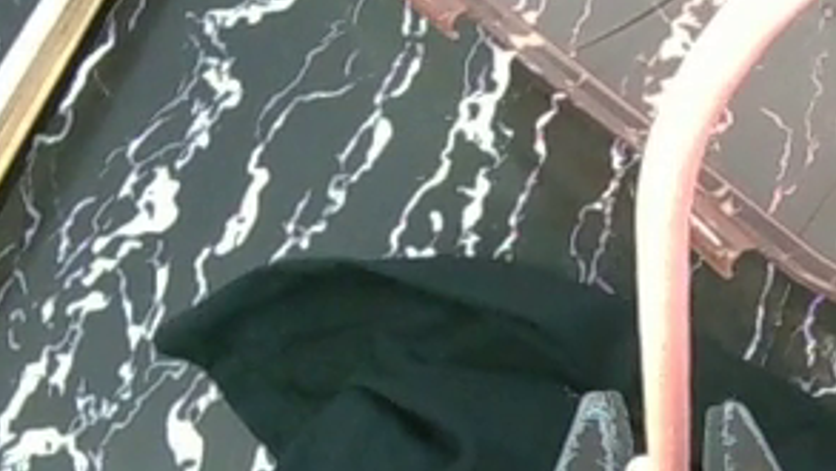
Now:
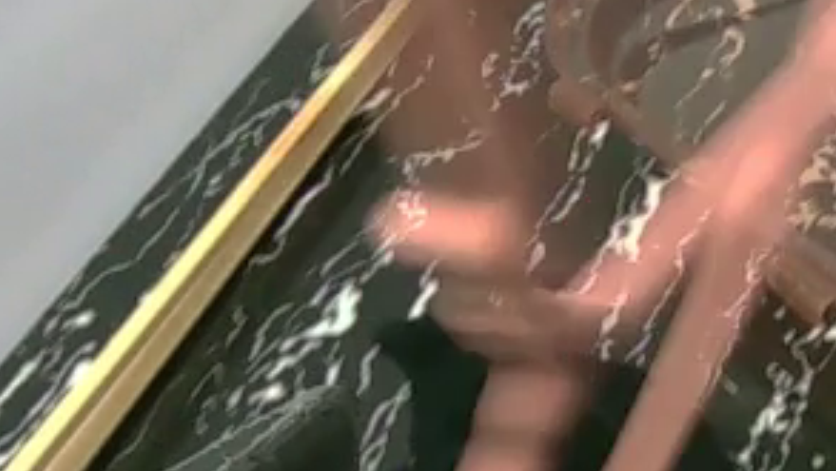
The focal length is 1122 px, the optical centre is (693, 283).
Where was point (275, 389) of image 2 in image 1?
[96, 298]
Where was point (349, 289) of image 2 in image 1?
[163, 177]
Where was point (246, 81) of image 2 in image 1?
out of view
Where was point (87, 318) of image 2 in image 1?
out of view
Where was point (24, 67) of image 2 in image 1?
out of view
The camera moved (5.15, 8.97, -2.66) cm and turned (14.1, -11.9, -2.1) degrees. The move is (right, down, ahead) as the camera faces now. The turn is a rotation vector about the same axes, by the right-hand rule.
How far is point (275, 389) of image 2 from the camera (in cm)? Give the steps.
Same point in image 1: (96, 298)
Lens distortion: small
Without the rotation = (96, 298) rotated by (-14.1, 11.9, 2.1) degrees = (351, 552)
Parallax in y = 552 - 389 = 163 px
Pixels from centre = 552 - 283 = 269 px
Depth = (focal length * move down - pixels from centre * move ahead) / parallax = (1122 * 8.97 - 269 * (-2.66)) / 163 = (10064.34 - (-715.54)) / 163 = 10779.88 / 163 = 66.1 cm
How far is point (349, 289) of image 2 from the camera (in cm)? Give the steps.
Same point in image 1: (163, 177)
Lens distortion: small
Without the rotation = (163, 177) rotated by (-14.1, 11.9, 2.1) degrees = (424, 439)
Parallax in y = 439 - 289 = 150 px
Pixels from centre = 439 - 283 = 156 px
Depth = (focal length * move down - pixels from centre * move ahead) / parallax = (1122 * 8.97 - 156 * (-2.66)) / 150 = (10064.34 - (-414.96)) / 150 = 10479.3 / 150 = 69.9 cm
